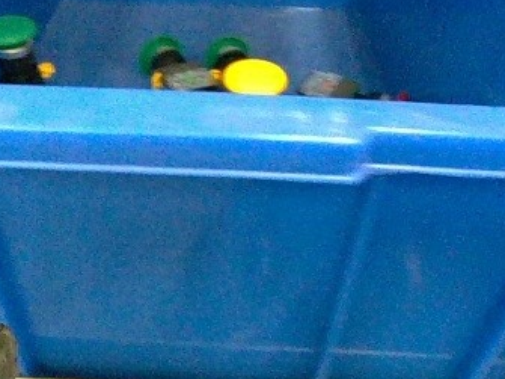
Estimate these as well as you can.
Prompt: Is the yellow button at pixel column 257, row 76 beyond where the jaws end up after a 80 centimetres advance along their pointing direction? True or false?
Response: False

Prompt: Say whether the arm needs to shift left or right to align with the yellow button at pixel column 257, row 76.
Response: Hmm, right.

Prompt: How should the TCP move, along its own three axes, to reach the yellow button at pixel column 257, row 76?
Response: Move the gripper 3.3 centimetres to the right, 6.4 centimetres down and 36.0 centimetres forward.

